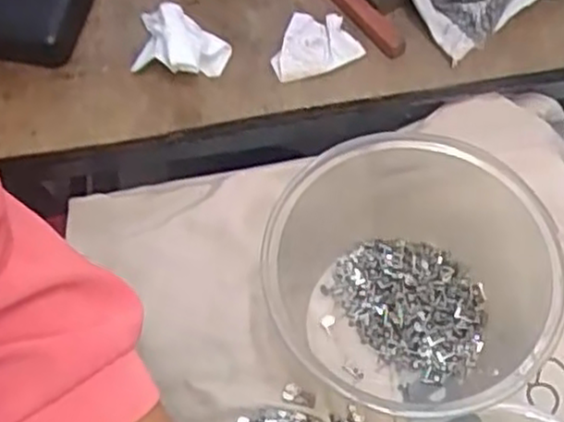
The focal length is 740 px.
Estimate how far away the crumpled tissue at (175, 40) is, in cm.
43.2
